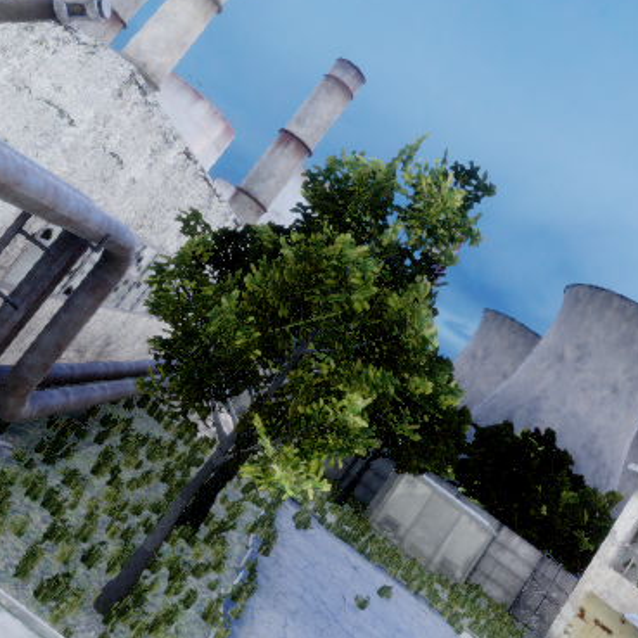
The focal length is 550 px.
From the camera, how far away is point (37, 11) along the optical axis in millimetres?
5133

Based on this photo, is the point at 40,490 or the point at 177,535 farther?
the point at 177,535

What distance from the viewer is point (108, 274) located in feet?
36.3

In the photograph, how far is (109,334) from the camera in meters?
19.4

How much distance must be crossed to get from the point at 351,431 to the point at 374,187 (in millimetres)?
3992

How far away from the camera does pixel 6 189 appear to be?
675 cm

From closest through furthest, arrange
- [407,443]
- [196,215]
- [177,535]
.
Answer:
[196,215] → [177,535] → [407,443]

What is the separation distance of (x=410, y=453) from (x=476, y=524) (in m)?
5.52

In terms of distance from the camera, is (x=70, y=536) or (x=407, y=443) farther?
(x=407, y=443)

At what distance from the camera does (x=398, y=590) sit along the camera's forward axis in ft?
71.9

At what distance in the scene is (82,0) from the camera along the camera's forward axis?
5065 millimetres

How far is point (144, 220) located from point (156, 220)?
715 millimetres

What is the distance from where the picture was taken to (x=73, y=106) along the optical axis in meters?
10.8

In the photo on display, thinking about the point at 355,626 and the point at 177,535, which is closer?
the point at 177,535

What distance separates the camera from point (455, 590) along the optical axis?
86.0 ft

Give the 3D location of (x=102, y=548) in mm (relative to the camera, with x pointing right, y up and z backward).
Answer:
(-4224, -4479, -11474)

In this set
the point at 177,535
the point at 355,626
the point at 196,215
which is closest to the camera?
the point at 196,215

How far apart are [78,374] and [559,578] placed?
1119 inches

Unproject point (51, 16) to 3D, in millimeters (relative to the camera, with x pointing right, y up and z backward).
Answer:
(-2536, 2890, -5177)

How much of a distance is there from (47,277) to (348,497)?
69.1 feet

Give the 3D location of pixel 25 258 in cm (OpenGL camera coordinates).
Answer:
(-1120, 240, -2159)

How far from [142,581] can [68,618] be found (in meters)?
1.82

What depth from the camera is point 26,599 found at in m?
8.99
